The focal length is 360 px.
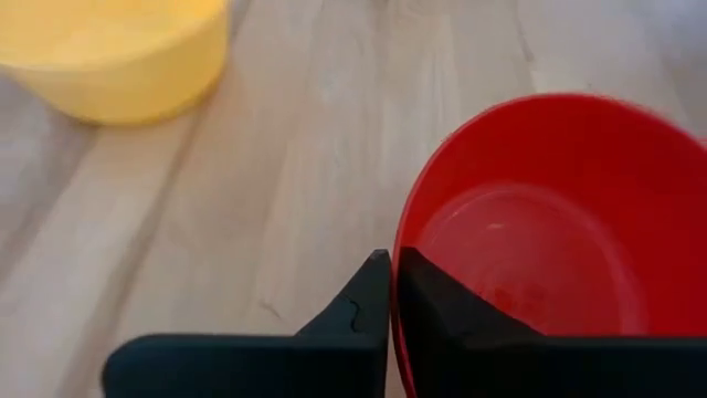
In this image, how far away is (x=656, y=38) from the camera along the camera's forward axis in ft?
0.83

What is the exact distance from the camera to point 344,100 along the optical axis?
0.662ft

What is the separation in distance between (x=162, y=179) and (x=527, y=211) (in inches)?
6.27

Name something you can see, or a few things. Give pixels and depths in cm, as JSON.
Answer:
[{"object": "bowl", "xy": [552, 231], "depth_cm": 13.7}]

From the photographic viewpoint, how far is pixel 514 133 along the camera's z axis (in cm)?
12.2

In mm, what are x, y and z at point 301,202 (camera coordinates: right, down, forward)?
(-25, 1, 165)

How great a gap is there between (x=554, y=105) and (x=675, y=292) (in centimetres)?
7.7

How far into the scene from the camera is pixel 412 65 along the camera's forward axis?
0.22 metres

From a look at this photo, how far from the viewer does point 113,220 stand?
154 millimetres

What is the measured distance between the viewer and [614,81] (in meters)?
0.23

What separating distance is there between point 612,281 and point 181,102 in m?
0.21

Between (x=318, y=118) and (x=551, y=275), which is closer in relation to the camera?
(x=551, y=275)

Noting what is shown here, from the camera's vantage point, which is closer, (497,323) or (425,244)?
(497,323)

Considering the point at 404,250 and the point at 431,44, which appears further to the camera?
the point at 431,44

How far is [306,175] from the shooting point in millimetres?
173

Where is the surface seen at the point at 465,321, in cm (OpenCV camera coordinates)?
(1.9, 2.1, 6.2)

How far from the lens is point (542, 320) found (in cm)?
12.8
